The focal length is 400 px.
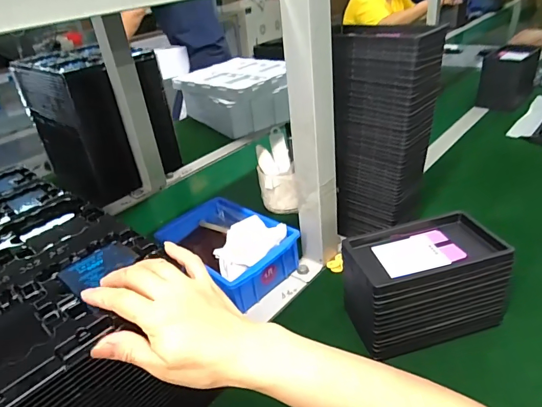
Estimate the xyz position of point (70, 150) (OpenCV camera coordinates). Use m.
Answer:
(-0.439, -0.116, 0.870)

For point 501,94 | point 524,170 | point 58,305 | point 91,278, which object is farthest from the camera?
point 501,94

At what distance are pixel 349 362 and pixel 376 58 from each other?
366 millimetres

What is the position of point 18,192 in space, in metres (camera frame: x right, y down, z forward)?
(-0.511, -0.022, 0.802)

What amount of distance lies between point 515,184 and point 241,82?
2.428 ft

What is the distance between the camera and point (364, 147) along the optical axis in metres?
0.559

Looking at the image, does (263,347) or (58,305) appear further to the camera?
(58,305)

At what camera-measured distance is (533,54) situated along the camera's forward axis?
109.6 centimetres

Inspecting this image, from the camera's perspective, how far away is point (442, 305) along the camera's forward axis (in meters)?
0.436

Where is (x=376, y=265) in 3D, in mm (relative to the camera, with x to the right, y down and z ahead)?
(119, 69, 445)

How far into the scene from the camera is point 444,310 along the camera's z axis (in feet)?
1.443

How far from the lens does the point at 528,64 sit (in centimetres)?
106.0

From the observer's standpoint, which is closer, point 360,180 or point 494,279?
point 494,279

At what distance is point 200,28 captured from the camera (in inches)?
69.41

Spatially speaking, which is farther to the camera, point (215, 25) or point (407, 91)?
point (215, 25)

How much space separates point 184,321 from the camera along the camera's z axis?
305mm

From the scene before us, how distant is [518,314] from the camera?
0.493 m

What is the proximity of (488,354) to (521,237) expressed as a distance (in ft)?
0.816

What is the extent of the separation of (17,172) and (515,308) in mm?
992

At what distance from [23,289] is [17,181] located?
0.602 metres

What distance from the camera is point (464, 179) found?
0.789 m

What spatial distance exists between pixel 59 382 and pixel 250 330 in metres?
0.151

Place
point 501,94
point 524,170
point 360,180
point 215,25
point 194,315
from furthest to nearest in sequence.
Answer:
point 215,25 → point 501,94 → point 524,170 → point 360,180 → point 194,315
